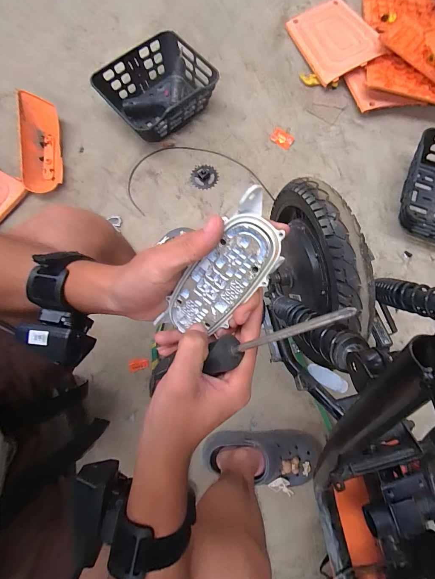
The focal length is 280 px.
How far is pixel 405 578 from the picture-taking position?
0.412 metres

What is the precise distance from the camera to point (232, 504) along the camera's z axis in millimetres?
395

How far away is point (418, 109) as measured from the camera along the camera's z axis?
33.59 inches

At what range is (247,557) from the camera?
308 mm

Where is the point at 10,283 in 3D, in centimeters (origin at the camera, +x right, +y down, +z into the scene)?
(-19.3, -0.7, 27.9)

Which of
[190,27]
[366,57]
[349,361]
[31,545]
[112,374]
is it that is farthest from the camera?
[190,27]

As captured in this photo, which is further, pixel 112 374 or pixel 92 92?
pixel 92 92

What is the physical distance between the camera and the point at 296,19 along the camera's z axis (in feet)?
3.054

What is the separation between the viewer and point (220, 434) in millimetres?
721

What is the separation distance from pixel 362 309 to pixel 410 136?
0.822m

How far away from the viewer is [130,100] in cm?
86.7

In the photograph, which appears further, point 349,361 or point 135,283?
point 349,361

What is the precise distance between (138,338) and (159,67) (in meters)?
0.901

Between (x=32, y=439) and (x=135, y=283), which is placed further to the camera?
(x=32, y=439)

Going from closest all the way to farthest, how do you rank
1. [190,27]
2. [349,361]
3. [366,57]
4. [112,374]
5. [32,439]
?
[349,361] → [32,439] → [112,374] → [366,57] → [190,27]

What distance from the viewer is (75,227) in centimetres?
35.7

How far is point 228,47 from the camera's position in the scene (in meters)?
0.944

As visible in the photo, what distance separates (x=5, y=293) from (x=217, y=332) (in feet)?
0.681

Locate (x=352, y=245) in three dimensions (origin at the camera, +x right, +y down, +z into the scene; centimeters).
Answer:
(20.1, -6.5, 38.8)

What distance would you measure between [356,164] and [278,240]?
86.0 centimetres

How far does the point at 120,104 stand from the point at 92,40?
0.374 metres

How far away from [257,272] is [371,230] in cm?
77.4

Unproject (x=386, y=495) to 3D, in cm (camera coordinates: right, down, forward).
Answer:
(25.0, 29.9, 41.1)
